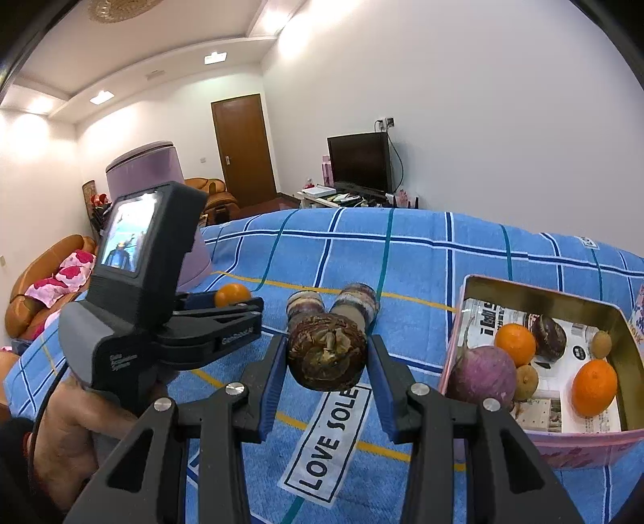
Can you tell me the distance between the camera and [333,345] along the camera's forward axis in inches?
4.15

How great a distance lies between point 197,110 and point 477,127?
418.5 centimetres

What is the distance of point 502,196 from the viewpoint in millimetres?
993

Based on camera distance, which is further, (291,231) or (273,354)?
(291,231)

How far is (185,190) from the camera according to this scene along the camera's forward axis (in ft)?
0.367

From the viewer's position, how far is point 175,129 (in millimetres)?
3020

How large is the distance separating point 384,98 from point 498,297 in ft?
5.971

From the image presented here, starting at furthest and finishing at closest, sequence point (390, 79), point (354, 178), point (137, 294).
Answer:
point (354, 178) > point (390, 79) > point (137, 294)

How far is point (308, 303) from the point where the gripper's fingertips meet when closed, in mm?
96

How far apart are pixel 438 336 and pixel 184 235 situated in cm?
21.5

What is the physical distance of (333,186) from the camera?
90.84 inches

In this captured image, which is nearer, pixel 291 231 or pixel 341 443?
pixel 341 443

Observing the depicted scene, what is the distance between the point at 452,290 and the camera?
0.802 ft

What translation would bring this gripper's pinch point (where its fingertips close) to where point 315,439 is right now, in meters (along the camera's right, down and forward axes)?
(-0.007, 0.071, 0.010)

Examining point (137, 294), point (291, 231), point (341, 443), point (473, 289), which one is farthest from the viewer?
point (291, 231)

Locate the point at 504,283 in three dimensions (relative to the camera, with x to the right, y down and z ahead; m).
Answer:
(0.167, 0.005, 0.186)

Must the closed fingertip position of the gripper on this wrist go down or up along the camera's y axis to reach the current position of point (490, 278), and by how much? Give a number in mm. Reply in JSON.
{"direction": "up", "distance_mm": 36}

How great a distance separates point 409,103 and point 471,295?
1.620m

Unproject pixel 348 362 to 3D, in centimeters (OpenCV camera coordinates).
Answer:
(1.0, 3.7, 10.5)

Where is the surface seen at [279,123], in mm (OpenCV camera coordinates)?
(-726, -2428, 3299)

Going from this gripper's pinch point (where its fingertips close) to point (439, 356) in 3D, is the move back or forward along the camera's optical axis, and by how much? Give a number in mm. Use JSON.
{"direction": "forward", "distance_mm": 59}

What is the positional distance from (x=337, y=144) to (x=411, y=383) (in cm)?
218.6

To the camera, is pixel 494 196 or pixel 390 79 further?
pixel 390 79

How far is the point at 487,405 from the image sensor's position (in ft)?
0.196

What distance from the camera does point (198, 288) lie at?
0.338m

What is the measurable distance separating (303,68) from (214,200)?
2.099m

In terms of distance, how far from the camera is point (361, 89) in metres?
1.567
